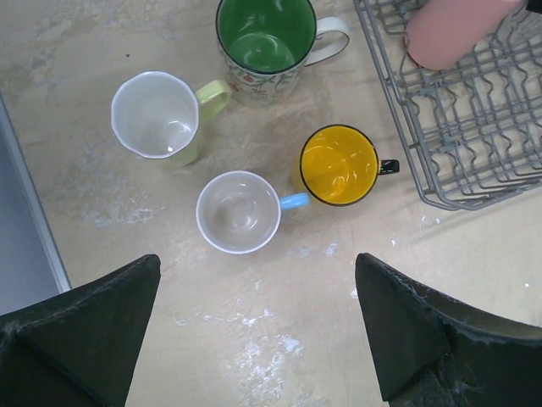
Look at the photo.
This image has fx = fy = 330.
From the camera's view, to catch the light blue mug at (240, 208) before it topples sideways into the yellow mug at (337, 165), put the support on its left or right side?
Right.
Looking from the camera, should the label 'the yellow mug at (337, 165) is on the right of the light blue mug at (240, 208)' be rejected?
No.
